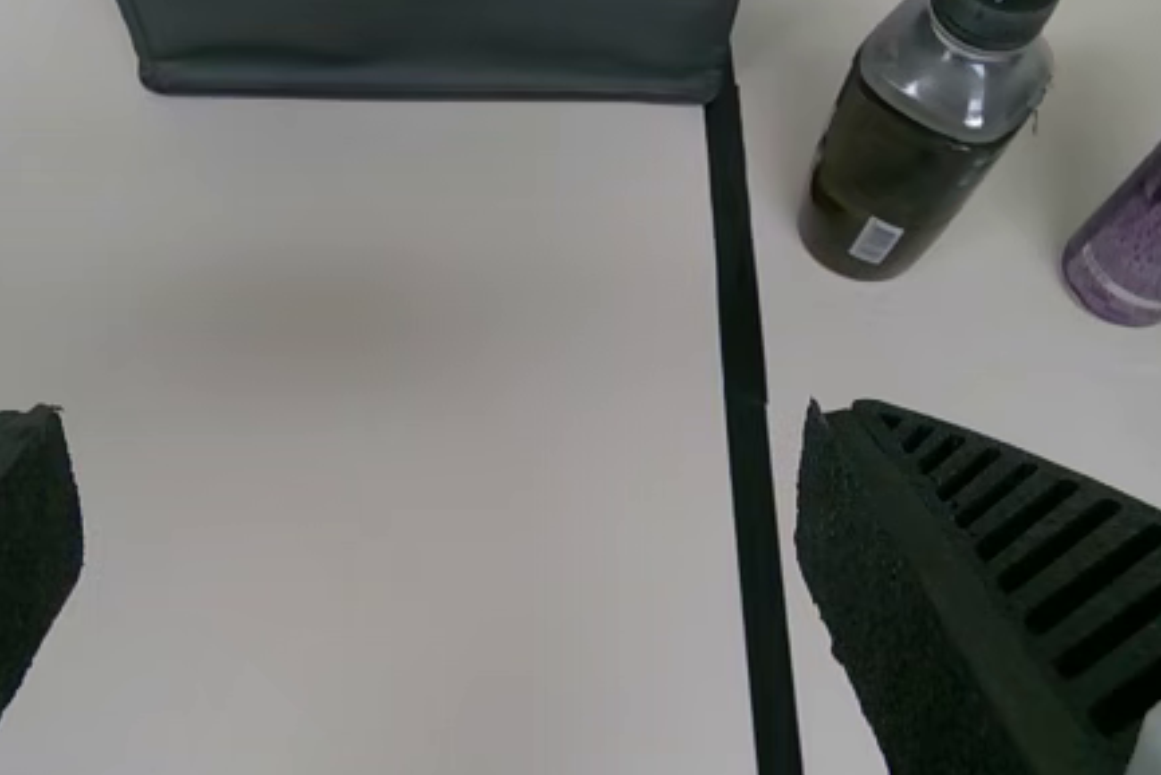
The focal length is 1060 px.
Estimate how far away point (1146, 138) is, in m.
0.542
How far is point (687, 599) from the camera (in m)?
0.435
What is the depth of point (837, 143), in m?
0.440
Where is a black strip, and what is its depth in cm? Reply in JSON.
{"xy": [746, 441], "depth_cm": 46.5}
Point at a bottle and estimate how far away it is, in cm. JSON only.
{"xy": [945, 84], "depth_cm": 38.5}
